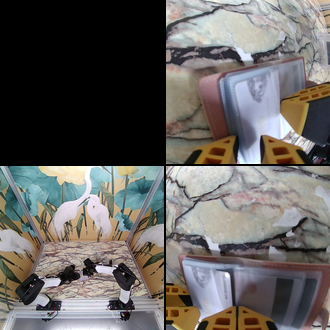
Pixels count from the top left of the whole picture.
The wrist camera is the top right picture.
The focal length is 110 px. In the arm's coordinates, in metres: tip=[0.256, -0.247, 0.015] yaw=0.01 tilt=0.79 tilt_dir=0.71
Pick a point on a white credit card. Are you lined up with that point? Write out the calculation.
White credit card: at (252, 105)
Spot straight below the gripper: (242, 135)
Error right in the image ≈ 0.009 m
Error up in the image ≈ 0.028 m
Image right, in the arm's axes = (cos(yaw), sin(yaw)) = (cos(0.01), sin(0.01)) = (1.000, 0.010)
Image up, in the arm's axes = (-sin(yaw), cos(yaw)) = (-0.010, 1.000)
Move = error right × image right + error up × image up = 0.009 × (1.000, 0.010) + 0.028 × (-0.010, 1.000) = (0.009, 0.028) m
Target = tip + move = (0.256, -0.247) + (0.009, 0.028) = (0.265, -0.219) m
Length of the move = √(0.009² + 0.028²) = 0.029 m
Lined up (within 0.02 m)? 0.029 ≥ 0.02, so no
